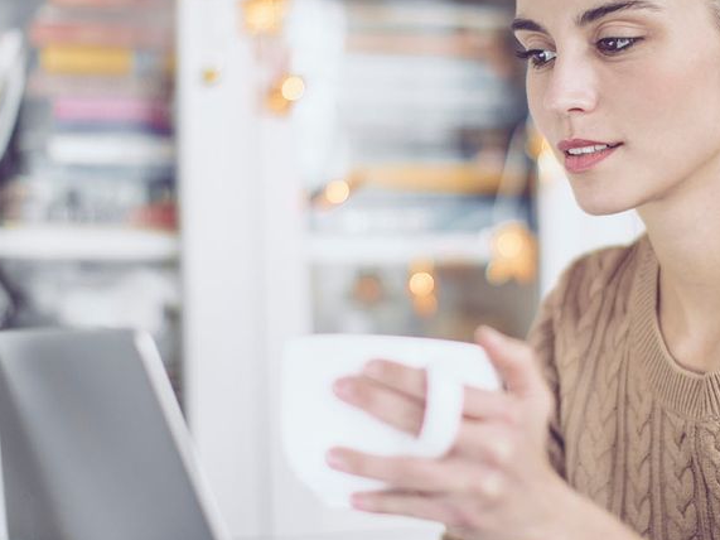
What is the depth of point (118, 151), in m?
1.779
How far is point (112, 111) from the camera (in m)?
1.786
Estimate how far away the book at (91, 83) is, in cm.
178.6
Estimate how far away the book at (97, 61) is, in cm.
178.5
